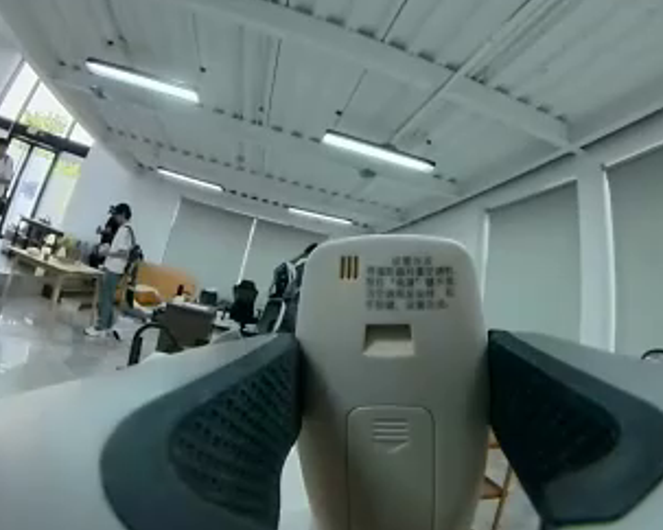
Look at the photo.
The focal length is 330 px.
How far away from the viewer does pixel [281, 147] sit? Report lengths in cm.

~416.5 cm

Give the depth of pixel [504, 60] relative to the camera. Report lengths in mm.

~1979 mm

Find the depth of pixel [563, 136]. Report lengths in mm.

~2519 mm

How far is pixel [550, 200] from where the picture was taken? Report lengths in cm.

~320.0 cm

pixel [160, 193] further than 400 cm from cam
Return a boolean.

True

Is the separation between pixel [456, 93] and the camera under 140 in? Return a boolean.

True

